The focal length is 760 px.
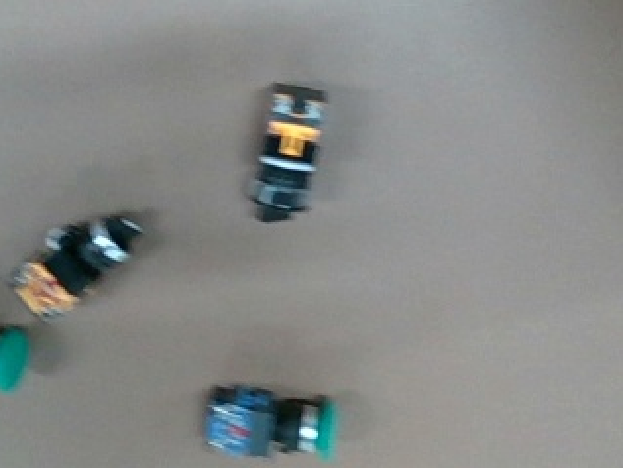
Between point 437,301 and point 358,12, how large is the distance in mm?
180

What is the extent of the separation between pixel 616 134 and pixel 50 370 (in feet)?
1.230

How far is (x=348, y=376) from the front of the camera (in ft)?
1.597

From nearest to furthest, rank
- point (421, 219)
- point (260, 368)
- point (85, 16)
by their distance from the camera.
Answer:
point (85, 16) < point (421, 219) < point (260, 368)

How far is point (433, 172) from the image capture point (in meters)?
0.446

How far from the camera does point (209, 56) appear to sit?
424 millimetres

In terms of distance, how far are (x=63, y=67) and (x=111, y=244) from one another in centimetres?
10.3

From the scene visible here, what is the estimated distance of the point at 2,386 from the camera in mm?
455

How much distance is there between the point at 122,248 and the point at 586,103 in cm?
27.9

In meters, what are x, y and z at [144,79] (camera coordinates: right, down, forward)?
(-0.095, -0.087, 0.428)

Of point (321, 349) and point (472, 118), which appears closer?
point (472, 118)

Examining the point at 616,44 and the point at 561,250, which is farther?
the point at 561,250

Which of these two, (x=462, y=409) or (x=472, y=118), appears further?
(x=462, y=409)

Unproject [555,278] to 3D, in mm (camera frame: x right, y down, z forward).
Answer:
(149, 27, 467)

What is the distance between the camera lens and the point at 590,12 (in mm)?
419

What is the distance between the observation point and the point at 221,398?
47.6cm

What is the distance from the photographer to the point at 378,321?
1.559 feet

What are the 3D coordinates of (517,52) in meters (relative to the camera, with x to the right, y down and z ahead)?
(0.115, -0.102, 0.425)

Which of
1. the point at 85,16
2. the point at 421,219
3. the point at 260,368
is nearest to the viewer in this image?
the point at 85,16

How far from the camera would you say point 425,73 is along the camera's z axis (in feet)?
1.407

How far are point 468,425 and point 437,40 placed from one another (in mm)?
247

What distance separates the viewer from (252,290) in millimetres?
468

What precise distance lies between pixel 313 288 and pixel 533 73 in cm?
18.0
